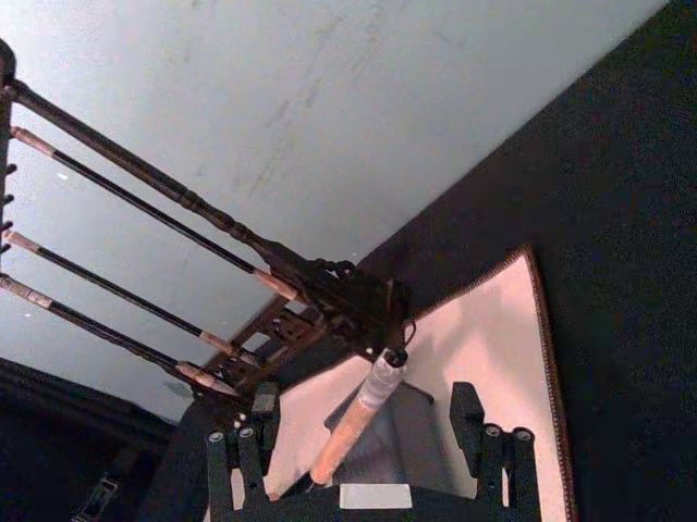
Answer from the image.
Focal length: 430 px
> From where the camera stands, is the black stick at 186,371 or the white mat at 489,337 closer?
The white mat
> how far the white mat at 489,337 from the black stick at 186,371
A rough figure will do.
Roughly 333 mm
